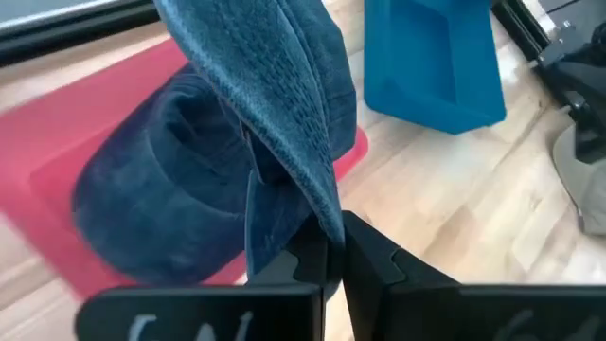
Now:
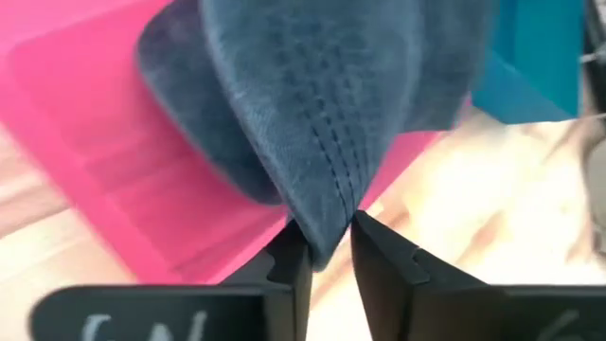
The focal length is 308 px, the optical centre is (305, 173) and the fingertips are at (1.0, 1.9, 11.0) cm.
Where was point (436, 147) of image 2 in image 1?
[389, 164]
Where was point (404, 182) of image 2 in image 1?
[363, 194]
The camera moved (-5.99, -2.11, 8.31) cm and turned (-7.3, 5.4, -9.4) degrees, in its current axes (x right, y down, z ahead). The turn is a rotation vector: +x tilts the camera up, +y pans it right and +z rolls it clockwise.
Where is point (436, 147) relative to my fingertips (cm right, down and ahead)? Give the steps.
Match in image 1: (389, 164)
Lens distortion: small
With the camera's turn undone = (389, 164) rotated by (7.3, -5.4, 9.4) degrees = (363, 137)
Parallax in x = 363 - 436 = -73 px
Pixels from centre = 363 - 305 = 58 px
Depth = (focal length * move right - pixels from centre * move ahead) / parallax = (308 * (-5.99) - 58 * 8.31) / (-73) = (-1844.92 - 481.98) / (-73) = -2326.9 / (-73) = 31.9 cm
Right of the camera = (x - centre x) * depth / focal length = (436 - 305) * 31.9 / 308 = 13.6 cm
Down from the camera = (y - centre y) * depth / focal length = (147 - 173) * 31.9 / 308 = -2.7 cm
Offset = (right, down, depth) - fingertips = (13.6, -2.7, 31.9) - (1.0, 1.9, 11.0) = (12.6, -4.6, 20.9) cm
If I closed now, would that point be between the fingertips? no
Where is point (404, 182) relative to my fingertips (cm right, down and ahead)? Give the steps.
Match in image 1: (363, 194)
Lens distortion: small
With the camera's turn undone = (363, 194) rotated by (7.3, -5.4, 9.4) degrees = (332, 162)
Parallax in x = 332 - 404 = -72 px
Pixels from centre = 332 - 305 = 27 px
Depth = (focal length * move right - pixels from centre * move ahead) / parallax = (308 * (-5.99) - 27 * 8.31) / (-72) = (-1844.92 - 224.37) / (-72) = -2069.29 / (-72) = 28.7 cm
Right of the camera = (x - centre x) * depth / focal length = (404 - 305) * 28.7 / 308 = 9.2 cm
Down from the camera = (y - centre y) * depth / focal length = (182 - 173) * 28.7 / 308 = 0.8 cm
Offset = (right, down, depth) - fingertips = (9.2, 0.8, 28.7) - (1.0, 1.9, 11.0) = (8.2, -1.1, 17.7) cm
If I closed now, would that point be between the fingertips? no
